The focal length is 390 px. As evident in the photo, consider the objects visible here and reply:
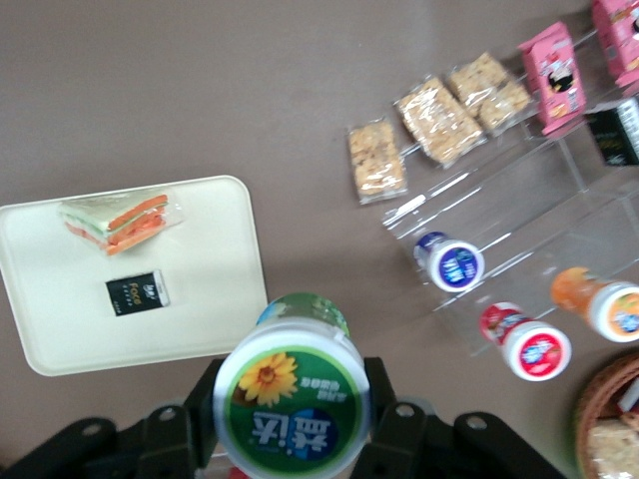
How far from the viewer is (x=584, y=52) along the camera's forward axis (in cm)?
53.1

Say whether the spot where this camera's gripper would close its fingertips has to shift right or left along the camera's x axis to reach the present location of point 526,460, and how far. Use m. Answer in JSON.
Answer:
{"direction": "right", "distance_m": 0.055}

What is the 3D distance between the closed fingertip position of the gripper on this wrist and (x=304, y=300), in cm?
4.0

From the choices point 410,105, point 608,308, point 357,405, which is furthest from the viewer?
point 410,105

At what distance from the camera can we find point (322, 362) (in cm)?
12.7

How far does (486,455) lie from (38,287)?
677 millimetres

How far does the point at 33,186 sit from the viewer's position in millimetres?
551

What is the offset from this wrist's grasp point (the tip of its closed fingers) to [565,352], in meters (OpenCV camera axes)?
(0.238, 0.053, 0.205)

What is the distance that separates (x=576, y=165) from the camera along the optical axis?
555mm

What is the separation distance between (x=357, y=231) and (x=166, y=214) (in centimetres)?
28.1

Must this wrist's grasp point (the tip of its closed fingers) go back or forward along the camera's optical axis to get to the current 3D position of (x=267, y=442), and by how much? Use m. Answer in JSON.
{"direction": "back", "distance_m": 0.027}

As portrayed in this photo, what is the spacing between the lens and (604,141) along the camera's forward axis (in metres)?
0.44

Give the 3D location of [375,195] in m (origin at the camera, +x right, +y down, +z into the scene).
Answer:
(0.068, -0.059, 0.508)

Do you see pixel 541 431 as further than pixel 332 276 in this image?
Yes

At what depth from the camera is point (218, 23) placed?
1.704 feet

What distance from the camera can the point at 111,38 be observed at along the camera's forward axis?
0.52 metres

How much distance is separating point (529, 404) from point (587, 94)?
48.3cm

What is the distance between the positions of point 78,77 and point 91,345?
0.40 meters

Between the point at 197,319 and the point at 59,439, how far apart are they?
51.2cm

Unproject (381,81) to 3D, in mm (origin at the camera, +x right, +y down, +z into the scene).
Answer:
(81, -222, 535)

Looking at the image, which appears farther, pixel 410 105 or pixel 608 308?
pixel 410 105

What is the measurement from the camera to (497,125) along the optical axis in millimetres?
496

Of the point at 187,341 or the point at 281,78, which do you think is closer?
the point at 281,78

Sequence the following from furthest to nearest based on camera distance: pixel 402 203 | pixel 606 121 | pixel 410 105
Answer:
pixel 402 203 > pixel 410 105 > pixel 606 121

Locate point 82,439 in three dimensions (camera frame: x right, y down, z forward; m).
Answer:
(-0.060, 0.050, 0.094)

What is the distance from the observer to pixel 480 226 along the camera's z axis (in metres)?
0.57

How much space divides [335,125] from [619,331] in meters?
0.41
